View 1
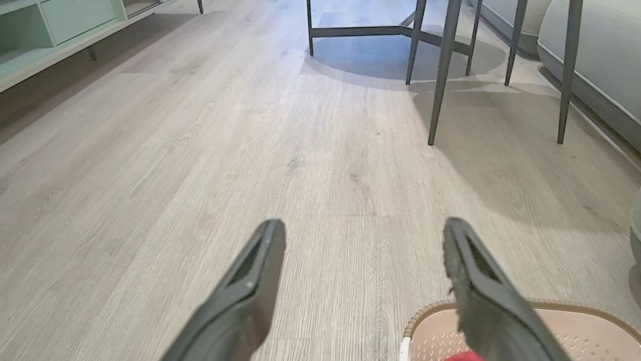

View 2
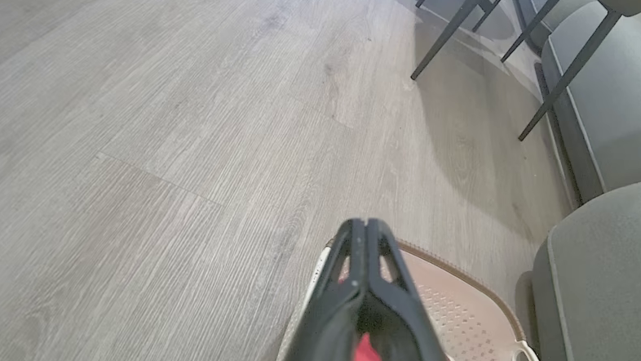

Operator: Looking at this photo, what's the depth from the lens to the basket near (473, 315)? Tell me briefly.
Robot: Somewhere near 53.4 centimeters.
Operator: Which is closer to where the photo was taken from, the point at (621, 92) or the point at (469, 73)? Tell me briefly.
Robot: The point at (621, 92).
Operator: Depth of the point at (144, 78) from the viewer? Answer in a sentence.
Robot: It's 71.0 centimeters away.
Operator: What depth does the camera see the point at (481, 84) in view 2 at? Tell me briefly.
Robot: Roughly 122.6 centimeters from the viewpoint.
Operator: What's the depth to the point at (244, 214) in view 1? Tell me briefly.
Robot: Close to 92.0 centimeters.
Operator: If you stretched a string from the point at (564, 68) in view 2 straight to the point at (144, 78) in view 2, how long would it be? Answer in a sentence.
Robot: I'd say 137.0 centimeters.
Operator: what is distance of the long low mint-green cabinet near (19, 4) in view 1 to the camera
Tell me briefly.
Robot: Maybe 129.4 centimeters.
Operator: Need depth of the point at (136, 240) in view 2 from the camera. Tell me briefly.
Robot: Looks like 54.0 centimeters.
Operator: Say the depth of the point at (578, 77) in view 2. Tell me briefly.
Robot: About 123.0 centimeters from the camera.
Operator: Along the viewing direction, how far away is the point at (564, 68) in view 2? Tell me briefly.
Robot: Somewhere near 134.4 centimeters.
